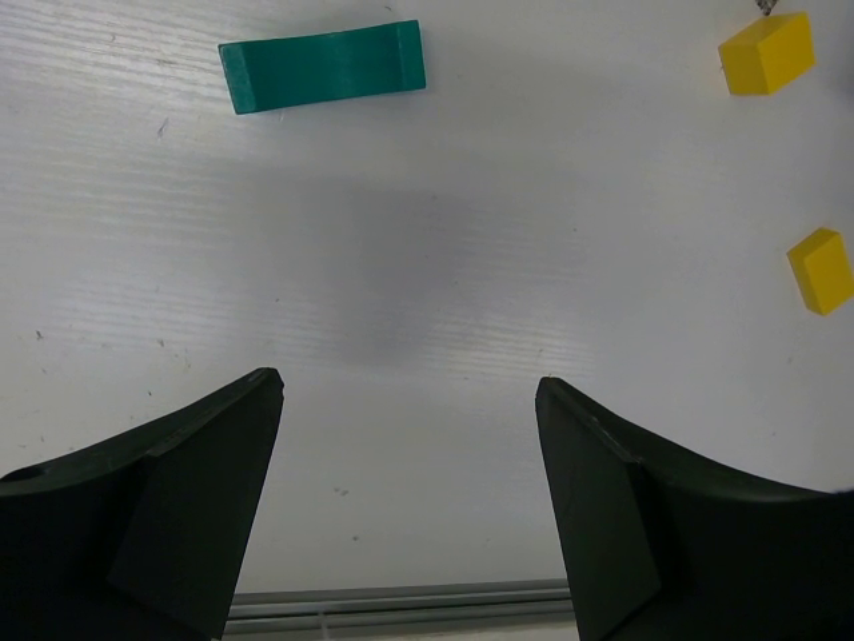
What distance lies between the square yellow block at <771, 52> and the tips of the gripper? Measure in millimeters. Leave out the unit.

230

